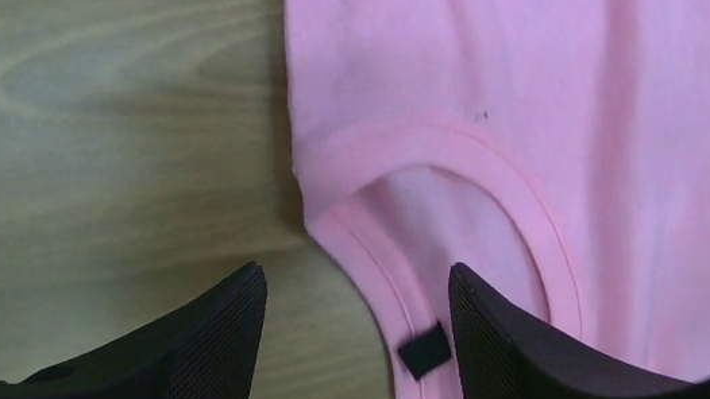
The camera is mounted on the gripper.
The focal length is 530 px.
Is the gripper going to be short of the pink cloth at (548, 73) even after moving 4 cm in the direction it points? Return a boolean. true
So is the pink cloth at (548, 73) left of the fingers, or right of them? right
